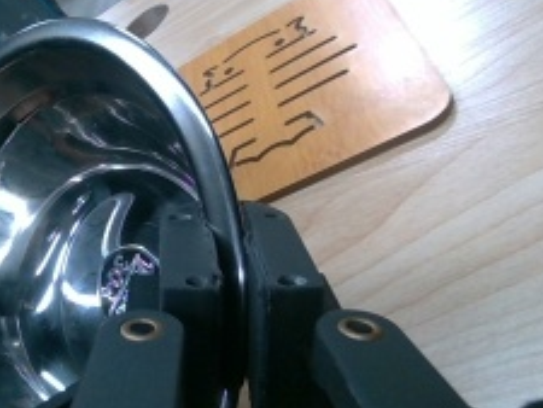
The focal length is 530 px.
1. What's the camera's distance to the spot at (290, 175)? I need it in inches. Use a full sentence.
The camera depth at the spot at (290, 175) is 8.6 inches.
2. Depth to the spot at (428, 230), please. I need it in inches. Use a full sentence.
From where the picture was taken, the spot at (428, 230) is about 7.1 inches away.
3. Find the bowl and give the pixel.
(42, 240)
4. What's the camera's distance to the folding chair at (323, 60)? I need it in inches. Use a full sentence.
I don't see any folding chair in this image.
